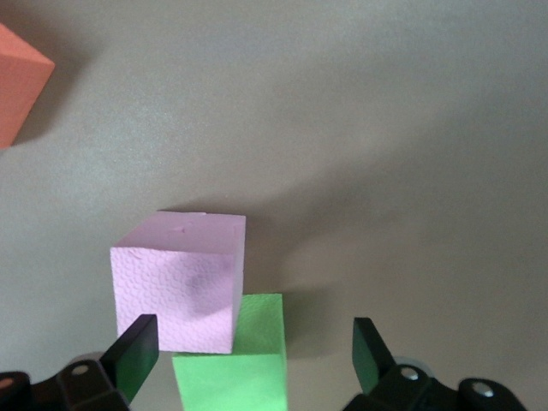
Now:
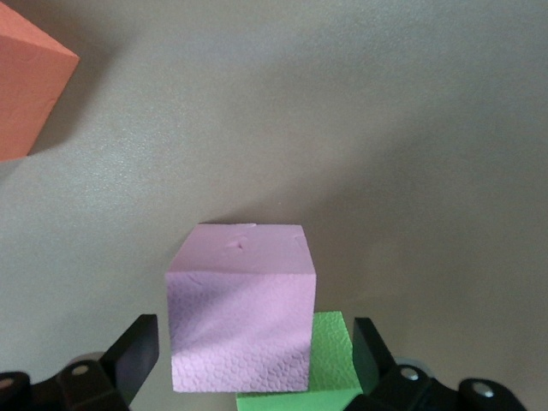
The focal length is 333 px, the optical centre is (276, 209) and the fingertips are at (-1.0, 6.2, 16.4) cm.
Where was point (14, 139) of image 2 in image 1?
[0, 132]
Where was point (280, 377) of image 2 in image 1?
[207, 340]
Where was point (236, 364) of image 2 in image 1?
[170, 327]
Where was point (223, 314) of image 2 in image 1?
[158, 285]
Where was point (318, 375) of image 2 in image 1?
[244, 342]
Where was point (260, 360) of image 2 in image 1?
[190, 325]
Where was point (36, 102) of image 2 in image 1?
[17, 102]
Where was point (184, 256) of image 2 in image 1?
[132, 235]
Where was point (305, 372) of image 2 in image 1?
[228, 337]
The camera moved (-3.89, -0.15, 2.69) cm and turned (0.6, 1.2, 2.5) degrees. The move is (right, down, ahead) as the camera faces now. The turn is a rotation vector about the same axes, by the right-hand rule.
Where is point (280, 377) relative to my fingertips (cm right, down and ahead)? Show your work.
In image 1: (207, 340)
Lens distortion: small
Corrected for the turn = (207, 340) rotated by (-0.6, -1.2, -2.5) degrees = (205, 348)
Parallax in x = 205 - 280 = -75 px
Pixels from centre = 205 - 276 = -71 px
Depth = (focal length * move right - pixels from centre * move ahead) / parallax = (333 * (-3.89) - (-71) * 2.69) / (-75) = (-1295.37 - (-190.99)) / (-75) = -1104.38 / (-75) = 14.7 cm
Right of the camera = (x - centre x) * depth / focal length = (280 - 276) * 14.7 / 333 = 0.2 cm
Down from the camera = (y - centre y) * depth / focal length = (377 - 209) * 14.7 / 333 = 7.4 cm
From the fingertips = (right, down, depth) - fingertips = (0.2, 7.4, 14.7) - (-1.0, 6.2, 16.4) = (1.2, 1.2, -1.7) cm
Would closing now pinch that exact spot? maybe
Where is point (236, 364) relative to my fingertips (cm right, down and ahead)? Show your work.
In image 1: (170, 327)
Lens distortion: small
Corrected for the turn = (170, 327) rotated by (-0.6, -1.2, -2.5) degrees = (167, 336)
Parallax in x = 167 - 236 = -69 px
Pixels from centre = 167 - 276 = -109 px
Depth = (focal length * move right - pixels from centre * move ahead) / parallax = (333 * (-3.89) - (-109) * 2.69) / (-69) = (-1295.37 - (-293.21)) / (-69) = -1002.16 / (-69) = 14.5 cm
Right of the camera = (x - centre x) * depth / focal length = (236 - 276) * 14.5 / 333 = -1.7 cm
Down from the camera = (y - centre y) * depth / focal length = (364 - 209) * 14.5 / 333 = 6.7 cm
From the fingertips = (right, down, depth) - fingertips = (-1.7, 6.7, 14.5) - (-1.0, 6.2, 16.4) = (-0.7, 0.5, -1.9) cm
Would closing now pinch that exact spot? yes
